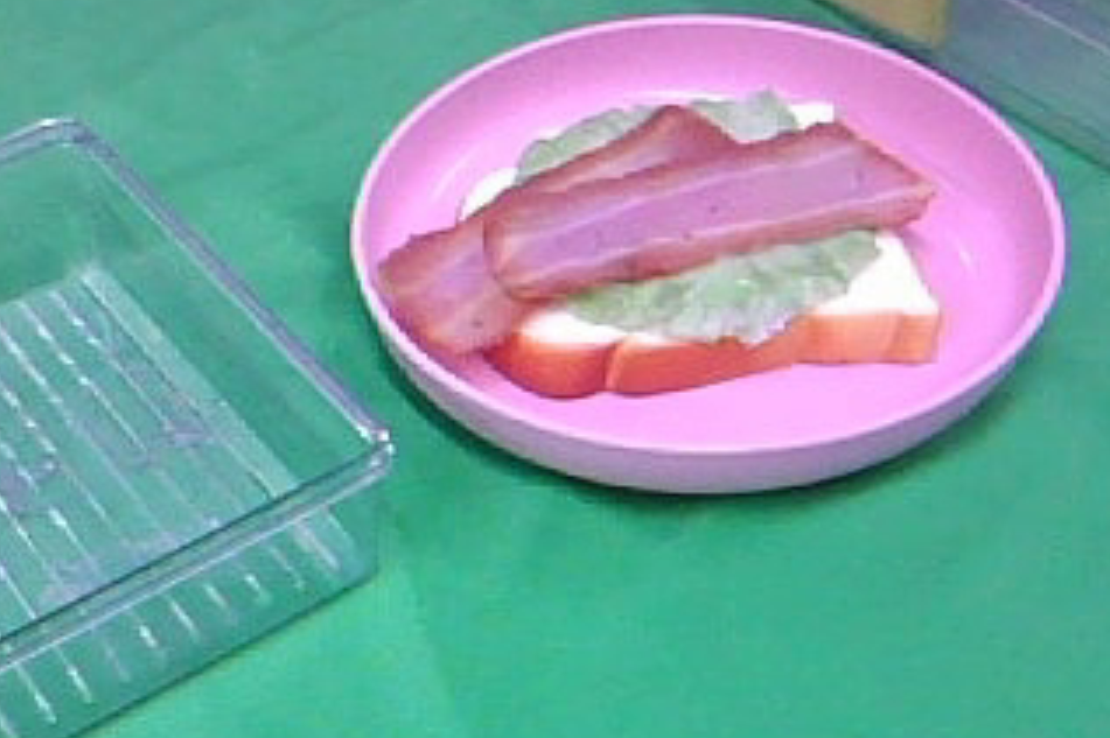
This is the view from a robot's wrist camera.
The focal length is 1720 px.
Is the plate at column 807, row 424's pixel x-coordinate less than half the image width? Answer in JSON.
Answer:
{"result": "no"}
Pushing it away from the image centre, which direction does the bent reddish-brown bacon strip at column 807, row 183 go: right or left? Answer in JSON.
Answer:
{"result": "right"}
